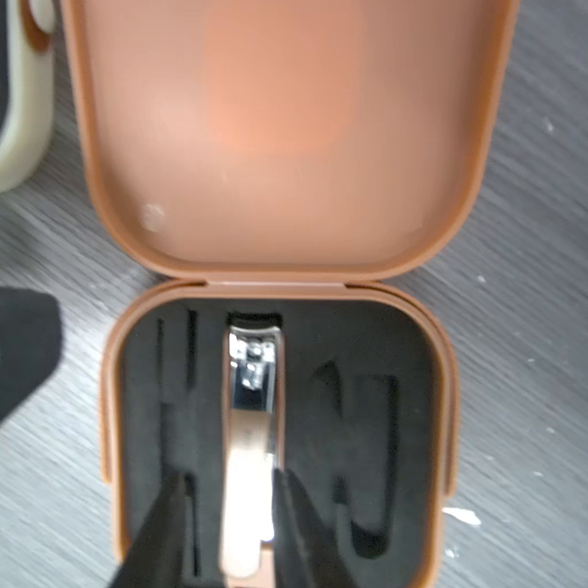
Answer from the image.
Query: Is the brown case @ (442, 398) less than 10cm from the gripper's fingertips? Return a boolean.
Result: True
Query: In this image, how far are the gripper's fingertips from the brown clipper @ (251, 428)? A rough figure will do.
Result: 2cm
